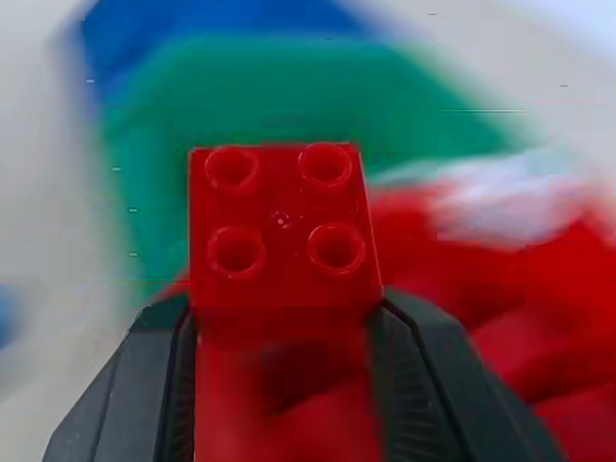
Could you check if the point at <389, 444> is closer to the camera than 4 cm? (Y/N) N
Could you check if the point at <81, 417> is closer to the camera than 10 cm? (Y/N) Y
Could you check if the point at <300, 409> is closer to the camera than 30 cm? (Y/N) Y
Could you check if the point at <508, 189> is closer to the camera than 10 cm? (Y/N) N
